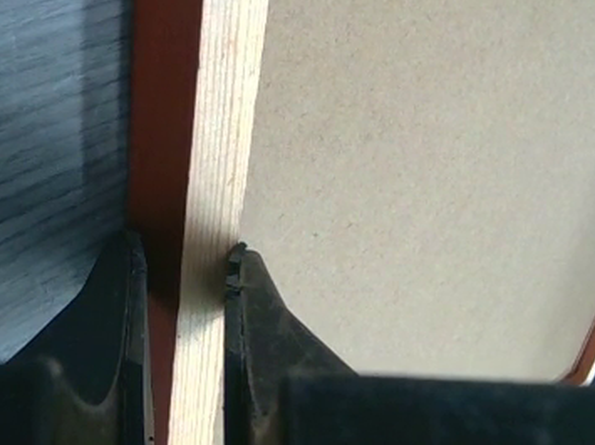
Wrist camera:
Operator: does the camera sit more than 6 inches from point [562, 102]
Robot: Yep.
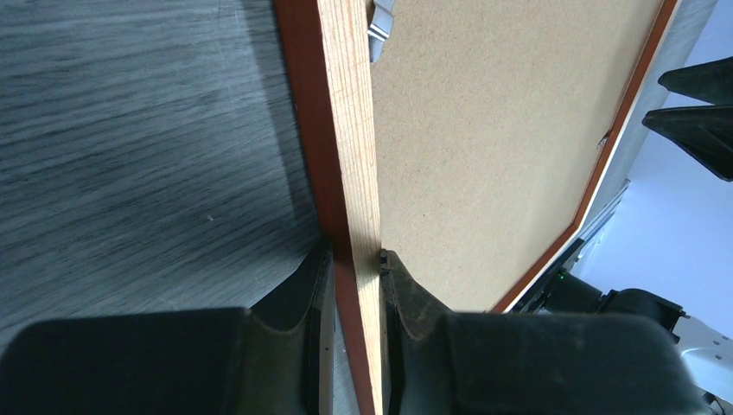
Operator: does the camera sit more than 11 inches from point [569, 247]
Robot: Yep.
